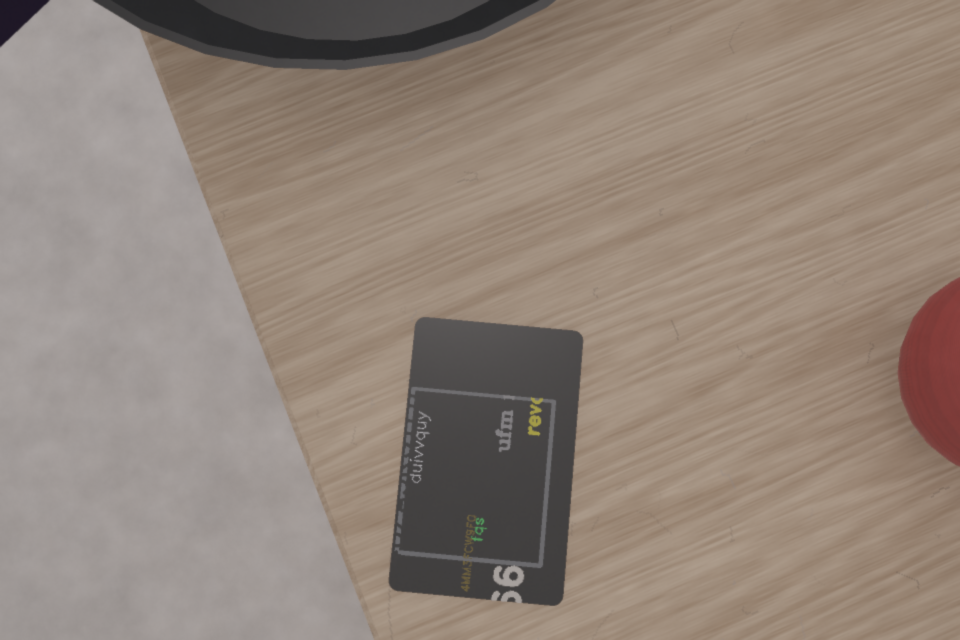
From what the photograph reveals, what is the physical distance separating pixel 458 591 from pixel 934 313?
0.535ft

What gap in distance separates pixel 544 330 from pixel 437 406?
0.04 metres

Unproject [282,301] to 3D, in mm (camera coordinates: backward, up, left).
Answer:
(-380, 6, 63)

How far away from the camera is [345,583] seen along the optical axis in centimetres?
121.9

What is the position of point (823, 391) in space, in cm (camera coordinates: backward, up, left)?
(-37.5, -2.3, -10.9)

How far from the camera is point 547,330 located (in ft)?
1.24

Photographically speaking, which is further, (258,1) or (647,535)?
(258,1)

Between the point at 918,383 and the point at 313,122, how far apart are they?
206mm

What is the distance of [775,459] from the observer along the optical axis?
1.217 ft

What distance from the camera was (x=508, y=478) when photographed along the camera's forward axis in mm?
369

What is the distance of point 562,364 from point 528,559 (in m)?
0.06

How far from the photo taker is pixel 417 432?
0.37m

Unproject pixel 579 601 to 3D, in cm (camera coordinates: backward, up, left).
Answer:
(-36.3, -8.6, -3.1)

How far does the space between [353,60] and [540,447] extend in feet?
0.43

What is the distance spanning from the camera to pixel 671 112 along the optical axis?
39.1 cm

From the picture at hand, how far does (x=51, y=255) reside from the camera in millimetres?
1280

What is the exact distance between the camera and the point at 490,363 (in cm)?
37.5

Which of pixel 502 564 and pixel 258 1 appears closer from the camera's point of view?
pixel 502 564

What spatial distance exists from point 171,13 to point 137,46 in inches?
40.10

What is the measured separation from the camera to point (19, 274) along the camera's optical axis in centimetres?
127.7

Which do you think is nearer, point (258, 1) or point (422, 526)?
point (422, 526)
